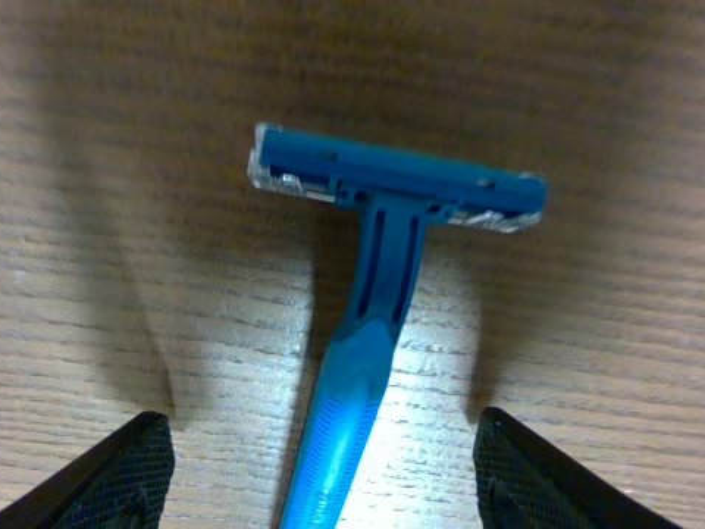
* **the blue razor located at (373, 318) z-depth:** 7.0 cm
* **the surface at (278, 153) compared to the surface at (666, 306), nearer:** the surface at (278, 153)
* **est. distance the blue razor located at (373, 318) to the surface at (627, 457):** 7.8 cm
* **the surface at (225, 215) distance from lens:** 7.9 cm
* **the surface at (225, 215) / the surface at (666, 306) distance:** 8.2 cm
* **the surface at (522, 78) camera range:** 7.3 cm
